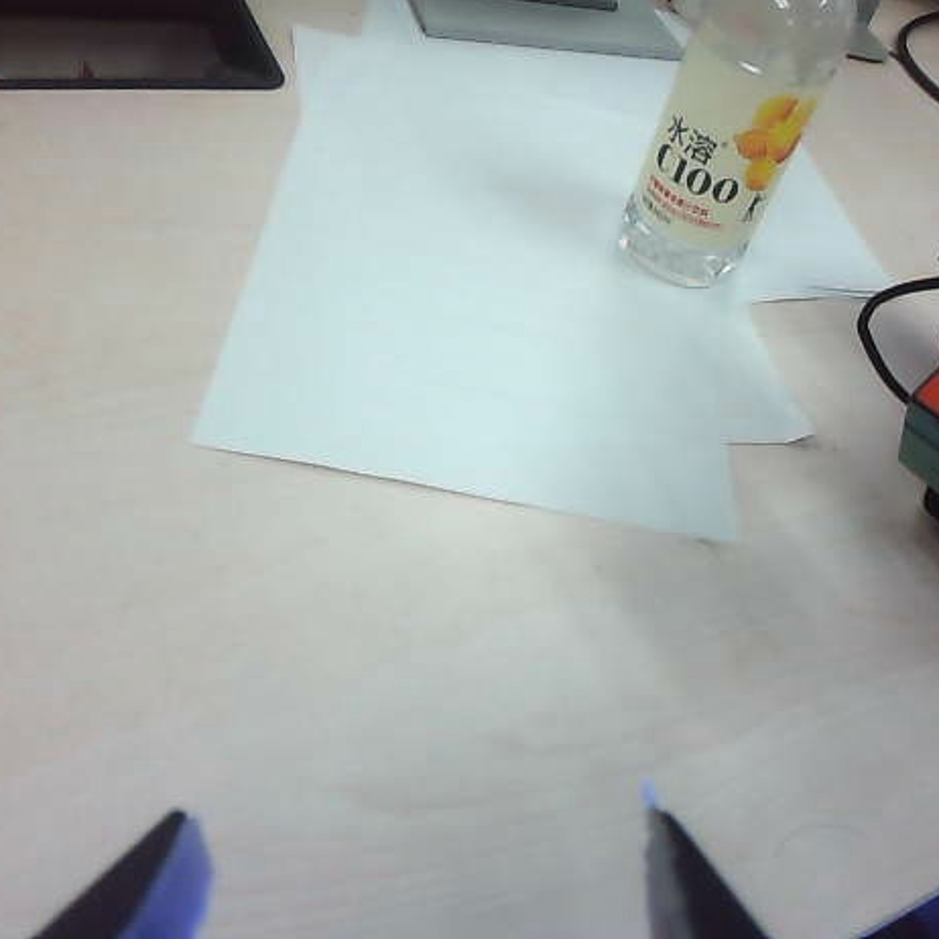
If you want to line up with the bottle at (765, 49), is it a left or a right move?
Right
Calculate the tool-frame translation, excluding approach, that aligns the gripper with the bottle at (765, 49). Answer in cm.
Right: 11.0 cm, up: 4.0 cm
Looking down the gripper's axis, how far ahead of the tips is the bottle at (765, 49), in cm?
~34.5 cm
